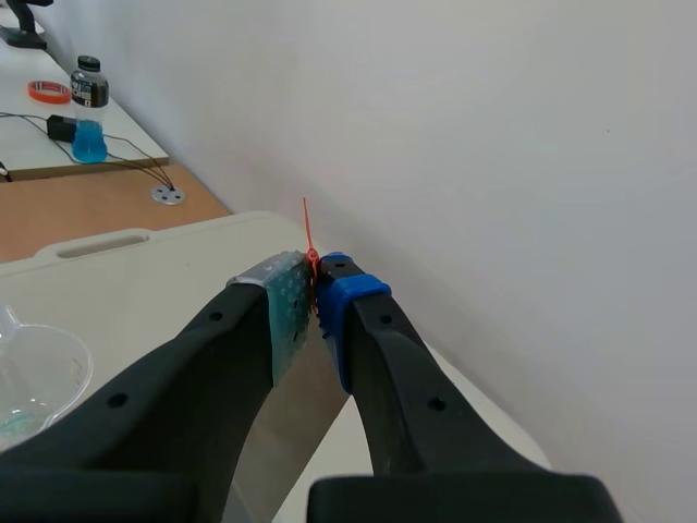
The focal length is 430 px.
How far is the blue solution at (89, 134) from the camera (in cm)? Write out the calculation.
True size ≈ 9.3 cm
Endpoints: (89, 120), (89, 162)
Size in the image = 162 - 120 = 42 px
Depth = focal length · true size / size in the image = 430 · 9.3 / 42 = 95.2 cm
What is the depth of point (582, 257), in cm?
55.5
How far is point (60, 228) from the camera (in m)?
0.796
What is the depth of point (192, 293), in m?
0.504
